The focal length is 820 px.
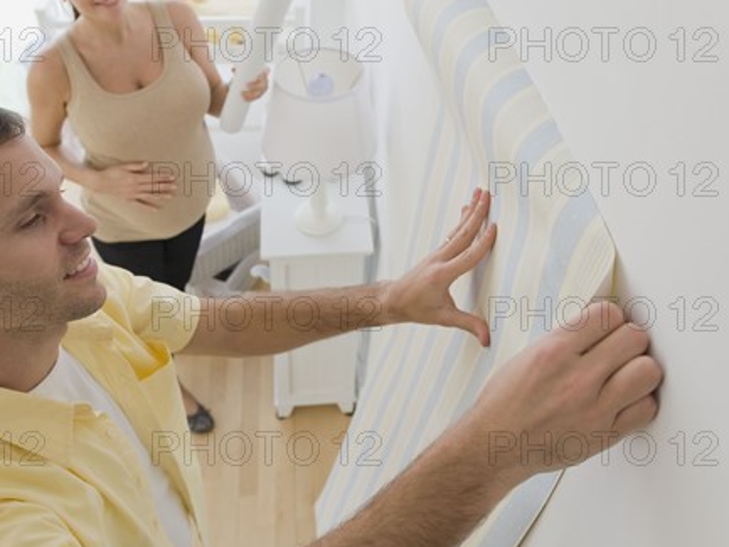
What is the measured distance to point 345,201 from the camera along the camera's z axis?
7.54 feet

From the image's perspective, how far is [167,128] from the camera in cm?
194

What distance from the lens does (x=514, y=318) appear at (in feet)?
3.21

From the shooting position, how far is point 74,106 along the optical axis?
72.6 inches

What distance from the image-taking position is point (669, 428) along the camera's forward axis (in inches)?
27.9

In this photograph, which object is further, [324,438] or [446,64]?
[324,438]

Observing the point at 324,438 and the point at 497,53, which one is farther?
the point at 324,438

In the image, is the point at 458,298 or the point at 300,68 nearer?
the point at 458,298

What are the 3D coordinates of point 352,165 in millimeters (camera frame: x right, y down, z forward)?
(-30, -264, 2008)

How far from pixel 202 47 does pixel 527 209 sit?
4.42 feet

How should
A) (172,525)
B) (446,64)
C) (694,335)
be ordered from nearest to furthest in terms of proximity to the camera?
(694,335)
(446,64)
(172,525)

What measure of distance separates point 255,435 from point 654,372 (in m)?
1.91

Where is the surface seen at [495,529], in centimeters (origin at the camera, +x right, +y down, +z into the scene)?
(16, 31, 100)

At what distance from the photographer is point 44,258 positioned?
1.02m

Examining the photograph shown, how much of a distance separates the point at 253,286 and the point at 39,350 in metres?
1.87

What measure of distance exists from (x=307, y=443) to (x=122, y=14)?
1.35 meters

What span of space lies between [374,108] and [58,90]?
0.91 metres

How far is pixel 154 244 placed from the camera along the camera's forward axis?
2134 mm

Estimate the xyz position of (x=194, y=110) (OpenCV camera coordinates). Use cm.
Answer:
(-41, -40, 197)

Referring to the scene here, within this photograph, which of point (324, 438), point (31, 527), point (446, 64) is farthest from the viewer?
point (324, 438)

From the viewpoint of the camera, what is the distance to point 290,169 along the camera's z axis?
2.09 m

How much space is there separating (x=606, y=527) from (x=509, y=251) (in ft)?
1.10

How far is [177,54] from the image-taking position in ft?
6.28
